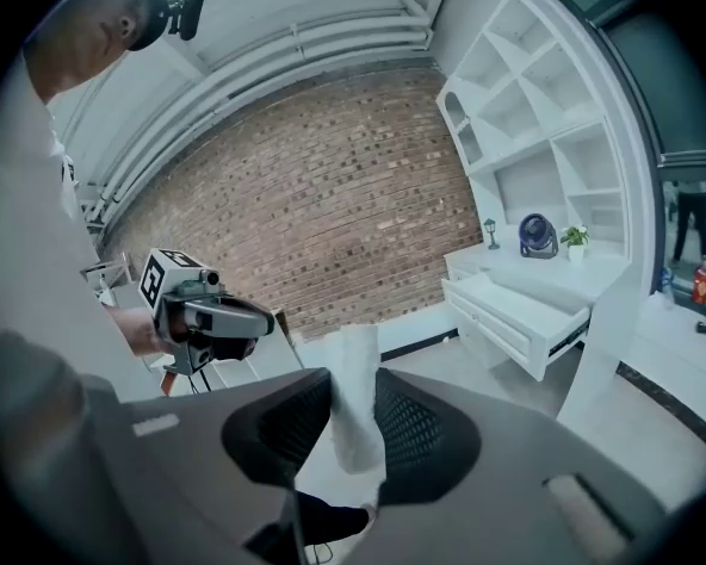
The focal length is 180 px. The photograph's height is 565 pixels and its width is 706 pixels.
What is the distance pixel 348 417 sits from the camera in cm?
10.0

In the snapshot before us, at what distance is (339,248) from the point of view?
1.338 meters

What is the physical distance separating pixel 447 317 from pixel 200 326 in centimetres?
159.5

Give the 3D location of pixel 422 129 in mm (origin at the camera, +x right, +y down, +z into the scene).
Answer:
(539, -1200, 1100)

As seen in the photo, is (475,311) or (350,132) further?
(350,132)

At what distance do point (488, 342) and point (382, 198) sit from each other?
1212mm

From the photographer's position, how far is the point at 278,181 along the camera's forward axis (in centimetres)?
122.6

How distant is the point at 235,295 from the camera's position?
1447 millimetres

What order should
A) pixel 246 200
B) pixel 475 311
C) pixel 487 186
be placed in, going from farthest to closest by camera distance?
pixel 246 200
pixel 487 186
pixel 475 311

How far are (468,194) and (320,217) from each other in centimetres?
118.4

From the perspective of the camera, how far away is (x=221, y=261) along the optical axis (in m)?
1.380

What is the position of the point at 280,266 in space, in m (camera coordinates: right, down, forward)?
(-0.576, -0.129, 1.378)

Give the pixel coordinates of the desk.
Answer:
[536,115]

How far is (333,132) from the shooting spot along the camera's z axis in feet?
3.714

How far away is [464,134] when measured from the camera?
2.951 ft

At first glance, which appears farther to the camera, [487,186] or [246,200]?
[246,200]

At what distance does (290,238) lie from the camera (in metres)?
1.326

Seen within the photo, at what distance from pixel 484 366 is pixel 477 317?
74.3 cm
